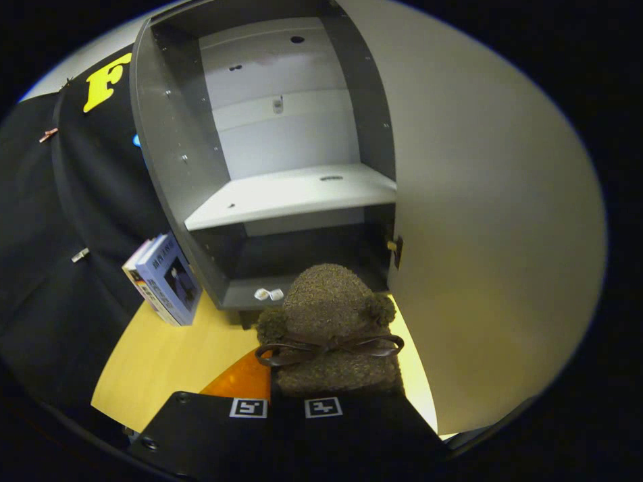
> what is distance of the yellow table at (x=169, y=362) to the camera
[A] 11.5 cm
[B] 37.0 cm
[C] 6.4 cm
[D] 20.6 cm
[B]
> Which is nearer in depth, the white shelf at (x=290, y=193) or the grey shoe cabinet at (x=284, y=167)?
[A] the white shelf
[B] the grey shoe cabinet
[A]
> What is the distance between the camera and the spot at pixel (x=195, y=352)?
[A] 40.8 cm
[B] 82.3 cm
[A]
